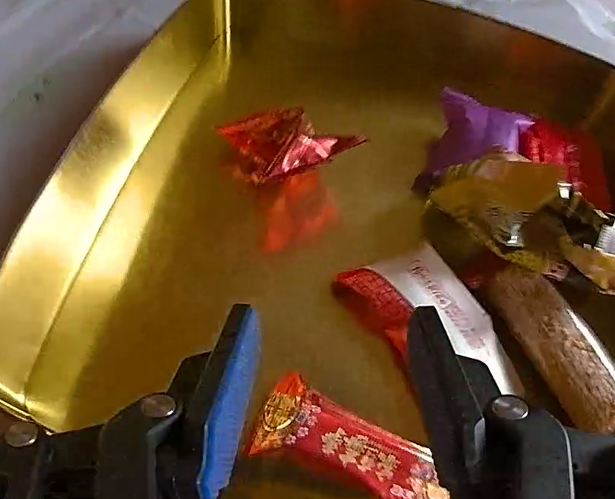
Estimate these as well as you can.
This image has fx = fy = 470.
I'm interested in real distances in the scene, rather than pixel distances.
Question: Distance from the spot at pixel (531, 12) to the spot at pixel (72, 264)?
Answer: approx. 40.8 cm

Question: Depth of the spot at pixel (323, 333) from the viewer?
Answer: approx. 19.7 cm

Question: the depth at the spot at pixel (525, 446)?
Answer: approx. 6.7 cm

